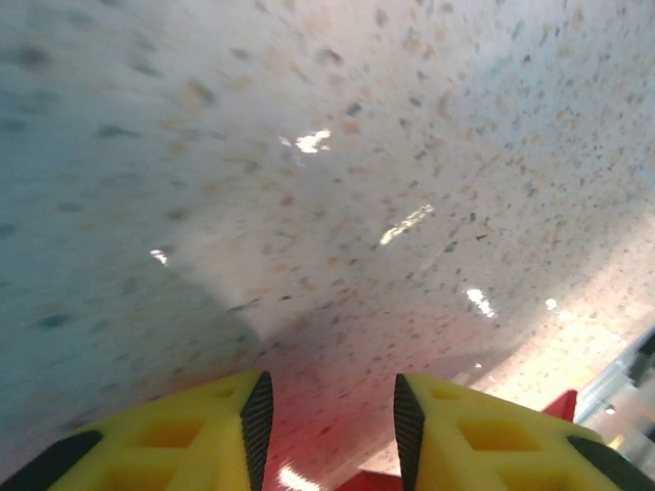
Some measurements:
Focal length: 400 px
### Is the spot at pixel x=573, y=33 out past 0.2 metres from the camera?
no

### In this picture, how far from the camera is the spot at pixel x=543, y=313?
17.2 centimetres

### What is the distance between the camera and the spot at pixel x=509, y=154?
10.4 centimetres

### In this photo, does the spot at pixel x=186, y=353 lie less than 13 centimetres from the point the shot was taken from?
yes

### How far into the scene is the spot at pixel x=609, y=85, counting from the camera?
11.1 centimetres

